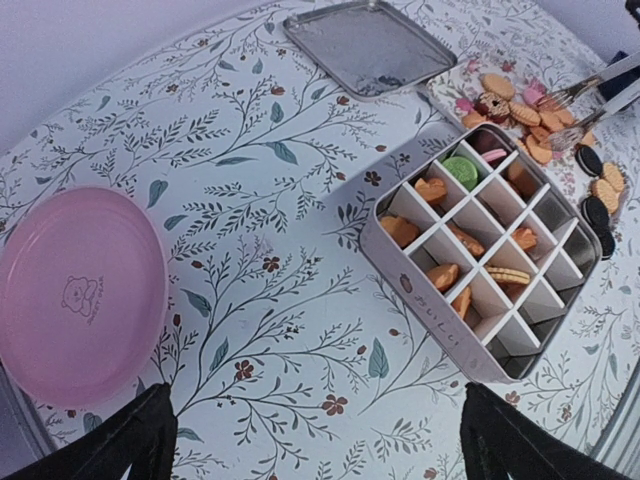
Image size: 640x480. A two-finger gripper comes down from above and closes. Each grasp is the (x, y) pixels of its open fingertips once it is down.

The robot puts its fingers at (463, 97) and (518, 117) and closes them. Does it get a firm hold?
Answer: No

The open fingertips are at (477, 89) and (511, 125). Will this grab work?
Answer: Yes

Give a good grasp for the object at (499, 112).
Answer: [[470, 92], [513, 123]]

